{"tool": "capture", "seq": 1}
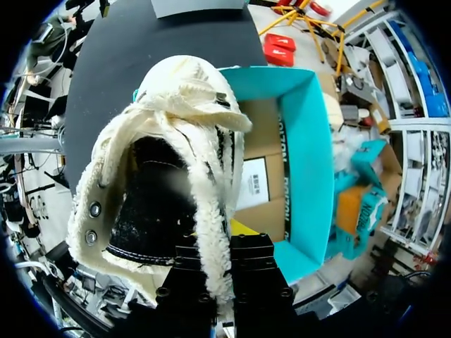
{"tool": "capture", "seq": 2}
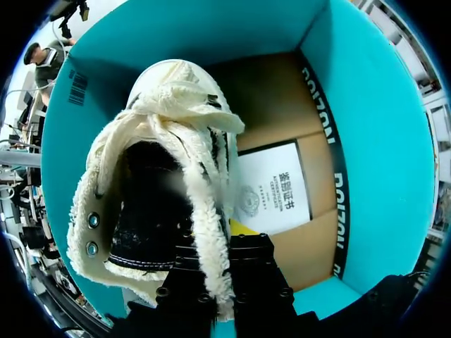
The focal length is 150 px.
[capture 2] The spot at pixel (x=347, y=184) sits 0.136 meters from the camera.
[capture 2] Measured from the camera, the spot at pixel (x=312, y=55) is 0.131 meters away.
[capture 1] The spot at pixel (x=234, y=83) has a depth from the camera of 0.220 meters.
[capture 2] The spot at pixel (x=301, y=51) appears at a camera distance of 0.148 meters.
